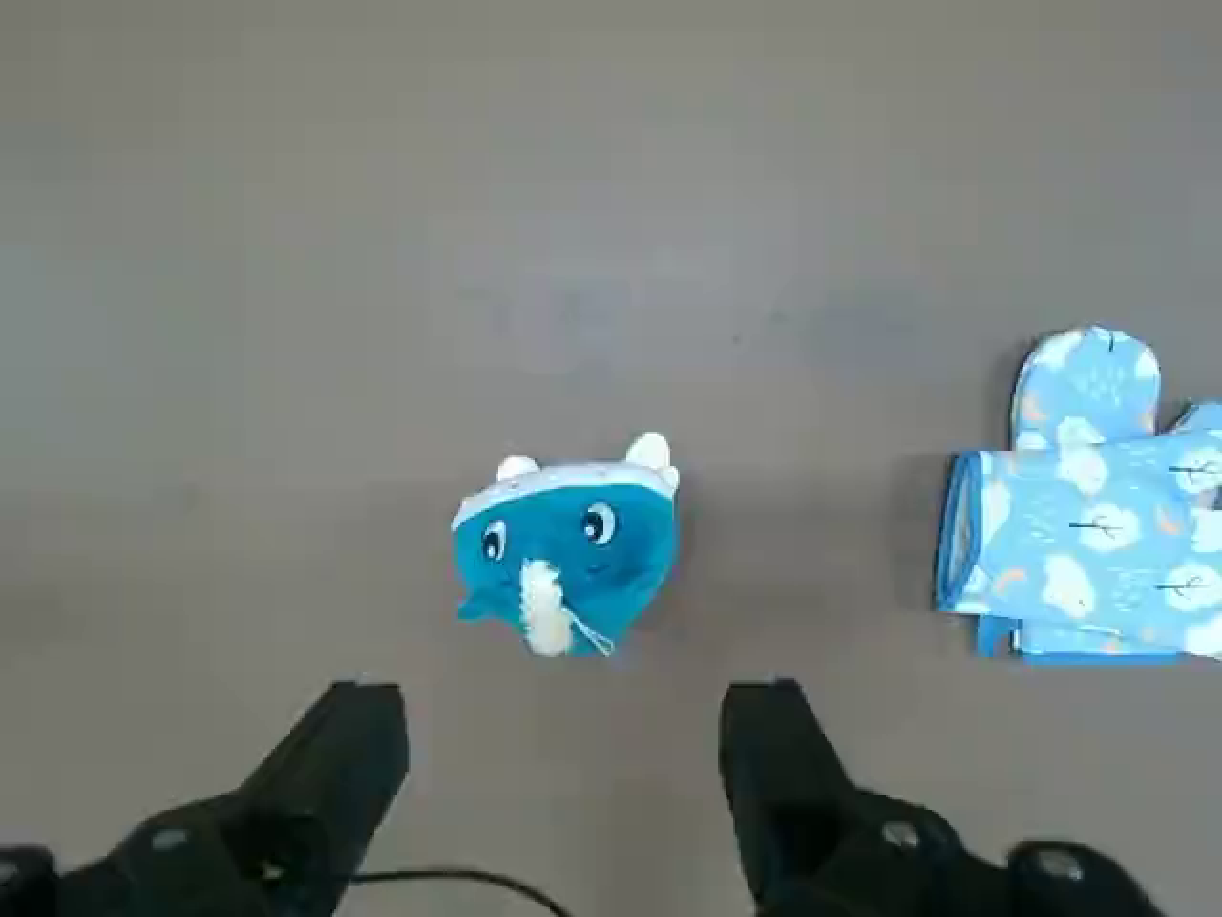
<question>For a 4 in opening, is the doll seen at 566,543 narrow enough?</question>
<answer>no</answer>
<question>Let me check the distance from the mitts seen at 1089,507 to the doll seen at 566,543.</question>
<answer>16.2 in</answer>
